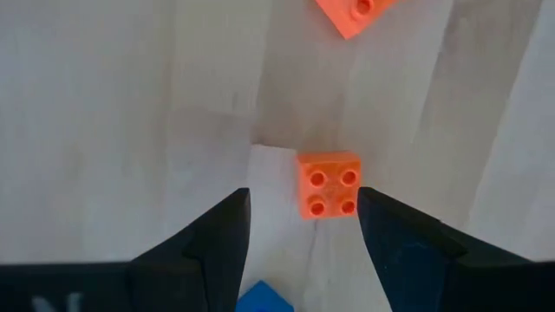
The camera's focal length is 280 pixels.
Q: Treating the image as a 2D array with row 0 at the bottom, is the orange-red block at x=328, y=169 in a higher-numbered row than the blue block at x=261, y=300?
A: yes
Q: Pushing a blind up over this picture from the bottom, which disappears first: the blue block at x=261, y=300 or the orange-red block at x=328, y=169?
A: the blue block
